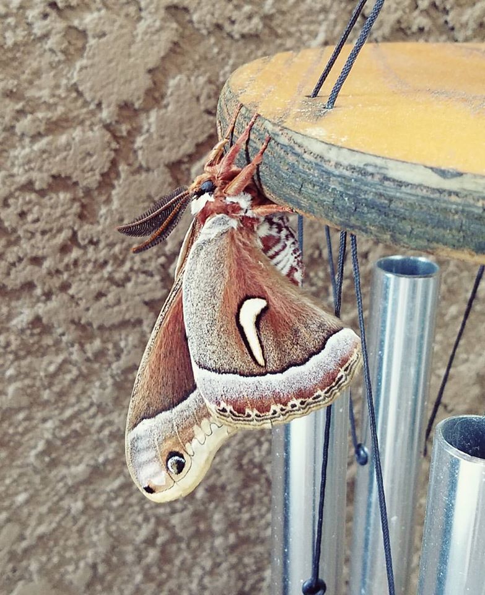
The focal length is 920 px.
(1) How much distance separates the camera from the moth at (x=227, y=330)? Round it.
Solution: Somewhere near 18 centimetres.
